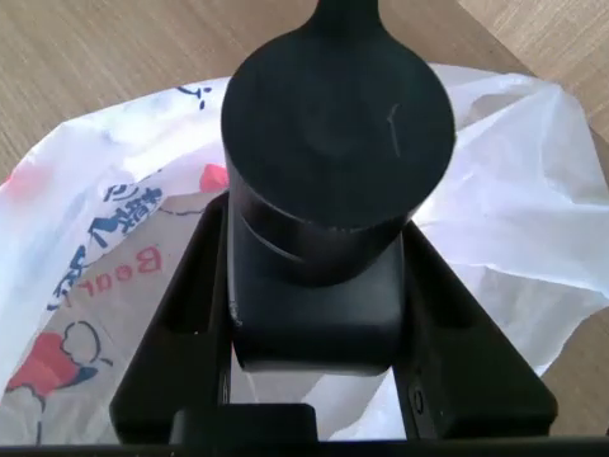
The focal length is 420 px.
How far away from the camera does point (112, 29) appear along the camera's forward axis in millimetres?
279

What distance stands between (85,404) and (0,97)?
0.677 feet

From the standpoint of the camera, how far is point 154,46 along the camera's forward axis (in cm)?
28.0

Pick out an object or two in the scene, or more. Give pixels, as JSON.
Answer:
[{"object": "bag", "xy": [75, 281]}, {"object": "bottle", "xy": [335, 165]}]

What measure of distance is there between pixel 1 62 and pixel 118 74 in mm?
80

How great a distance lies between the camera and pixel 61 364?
0.236m

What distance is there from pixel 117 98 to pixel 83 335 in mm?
156

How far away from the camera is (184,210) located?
0.877ft

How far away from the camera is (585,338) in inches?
10.88

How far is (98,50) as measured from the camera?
0.274 meters

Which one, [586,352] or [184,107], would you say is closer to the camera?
[184,107]

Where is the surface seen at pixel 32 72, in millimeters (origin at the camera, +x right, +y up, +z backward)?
(-185, 106, -263)

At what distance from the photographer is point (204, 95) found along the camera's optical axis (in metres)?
0.177

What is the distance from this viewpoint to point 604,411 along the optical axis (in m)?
0.265

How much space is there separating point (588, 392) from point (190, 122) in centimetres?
28.0

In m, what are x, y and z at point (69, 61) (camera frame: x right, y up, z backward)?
(-0.162, 0.115, -0.268)
